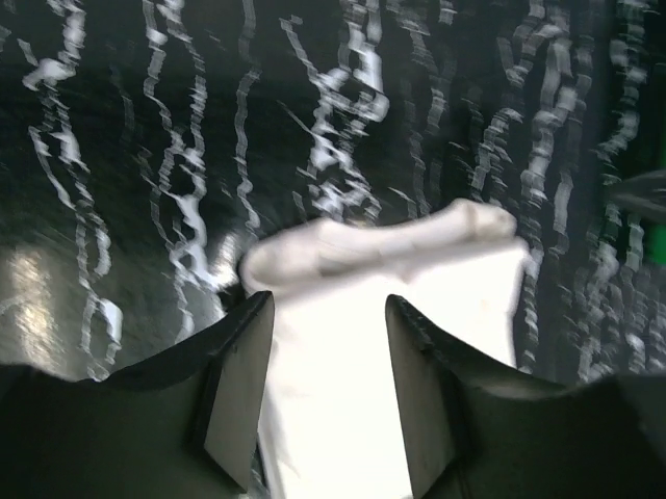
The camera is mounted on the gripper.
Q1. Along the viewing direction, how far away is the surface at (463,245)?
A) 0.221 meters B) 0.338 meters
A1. B

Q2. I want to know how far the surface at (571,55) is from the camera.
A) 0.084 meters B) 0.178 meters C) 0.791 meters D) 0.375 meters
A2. D

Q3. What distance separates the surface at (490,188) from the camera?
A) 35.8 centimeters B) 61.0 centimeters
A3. A

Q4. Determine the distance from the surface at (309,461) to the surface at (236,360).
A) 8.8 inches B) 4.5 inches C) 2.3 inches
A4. A

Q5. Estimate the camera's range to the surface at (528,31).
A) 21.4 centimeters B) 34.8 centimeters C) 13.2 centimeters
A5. B

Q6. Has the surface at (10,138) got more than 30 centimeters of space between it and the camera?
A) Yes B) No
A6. B

